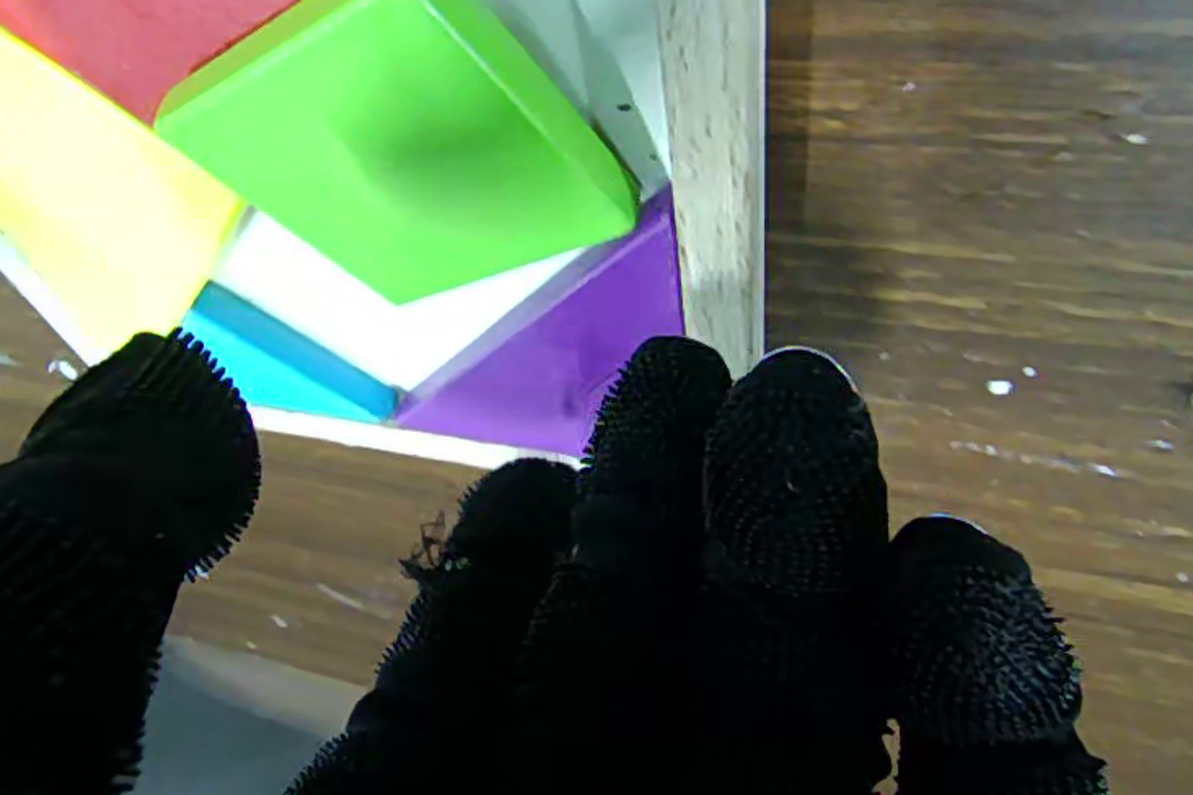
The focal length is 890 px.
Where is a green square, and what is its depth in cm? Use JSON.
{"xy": [380, 118], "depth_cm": 11.8}
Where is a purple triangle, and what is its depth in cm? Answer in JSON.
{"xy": [519, 390], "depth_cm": 17.1}
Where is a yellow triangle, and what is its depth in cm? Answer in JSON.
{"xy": [113, 215], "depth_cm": 16.1}
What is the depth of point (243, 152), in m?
0.13
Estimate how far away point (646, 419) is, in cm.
9.8
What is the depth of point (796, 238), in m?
0.13
